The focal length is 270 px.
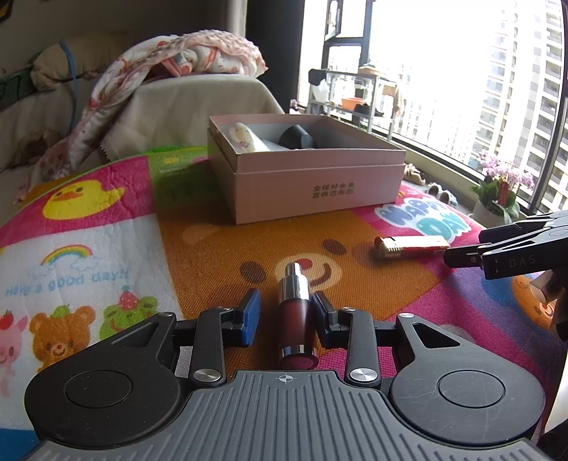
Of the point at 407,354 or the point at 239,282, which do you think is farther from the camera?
the point at 239,282

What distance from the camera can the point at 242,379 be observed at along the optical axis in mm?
60

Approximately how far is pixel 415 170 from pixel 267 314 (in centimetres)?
209.3

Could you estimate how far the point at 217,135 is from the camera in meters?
0.289

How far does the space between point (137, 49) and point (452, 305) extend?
68.1 centimetres

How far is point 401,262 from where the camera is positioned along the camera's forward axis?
214 millimetres

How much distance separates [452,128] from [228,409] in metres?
2.522

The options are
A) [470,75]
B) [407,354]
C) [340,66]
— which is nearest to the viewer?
[407,354]

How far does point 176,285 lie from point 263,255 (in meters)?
0.072

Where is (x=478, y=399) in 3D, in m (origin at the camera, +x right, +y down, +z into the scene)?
(0.047, 0.040, 0.042)

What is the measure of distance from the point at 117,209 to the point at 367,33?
2.883 metres

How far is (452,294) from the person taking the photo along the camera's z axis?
183 mm

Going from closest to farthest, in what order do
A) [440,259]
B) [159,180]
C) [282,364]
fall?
[282,364], [440,259], [159,180]

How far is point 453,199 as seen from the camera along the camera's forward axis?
158.5 cm

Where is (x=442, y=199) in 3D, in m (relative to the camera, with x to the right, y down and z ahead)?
(1.084, -0.243, 1.590)

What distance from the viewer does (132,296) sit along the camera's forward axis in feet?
0.529

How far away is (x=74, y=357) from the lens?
54 mm

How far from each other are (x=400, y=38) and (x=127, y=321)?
2881 millimetres

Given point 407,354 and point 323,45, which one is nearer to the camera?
point 407,354

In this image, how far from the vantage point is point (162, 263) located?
19.3cm

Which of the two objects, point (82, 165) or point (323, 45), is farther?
point (323, 45)

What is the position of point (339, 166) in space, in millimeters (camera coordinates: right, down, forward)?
(53, -66, 249)

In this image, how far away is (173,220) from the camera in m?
0.243
